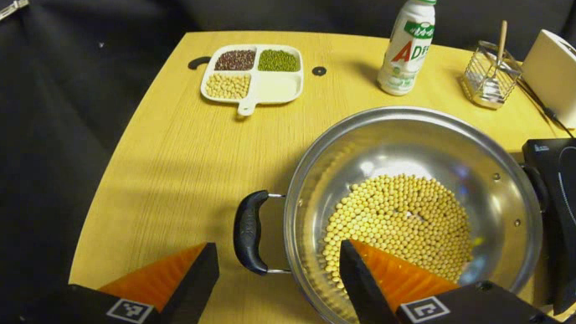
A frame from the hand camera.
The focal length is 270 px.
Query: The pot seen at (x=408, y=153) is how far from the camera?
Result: 306 millimetres
